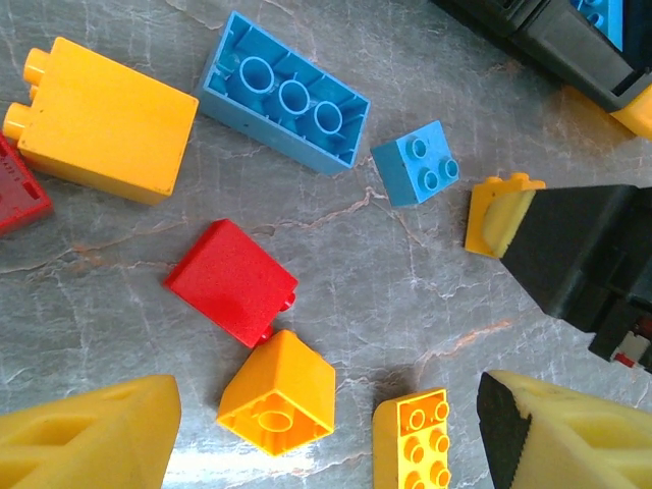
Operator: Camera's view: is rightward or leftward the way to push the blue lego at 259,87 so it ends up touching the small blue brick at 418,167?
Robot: Rightward
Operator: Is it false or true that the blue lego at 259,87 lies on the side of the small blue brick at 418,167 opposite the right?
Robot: True
